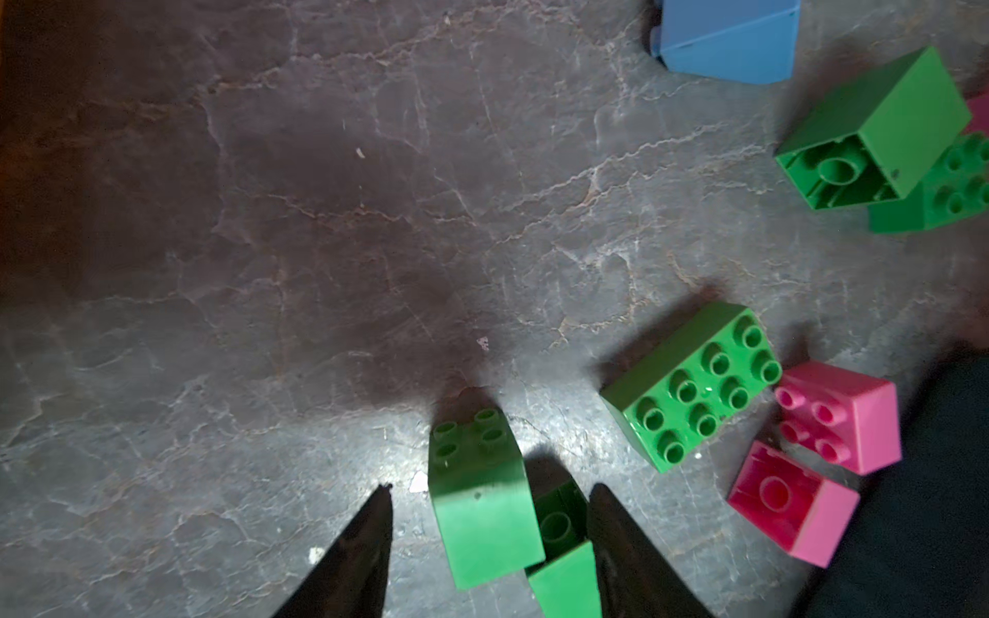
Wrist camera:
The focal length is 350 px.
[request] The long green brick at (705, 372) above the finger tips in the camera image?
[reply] Yes.
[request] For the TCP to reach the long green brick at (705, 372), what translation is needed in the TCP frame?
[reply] About 8.4cm right, 0.7cm up and 4.7cm forward.
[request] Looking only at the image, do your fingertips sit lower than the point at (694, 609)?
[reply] No.
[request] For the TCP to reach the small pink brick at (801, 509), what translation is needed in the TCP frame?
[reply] About 12.5cm right, 4.1cm down and 2.7cm forward.
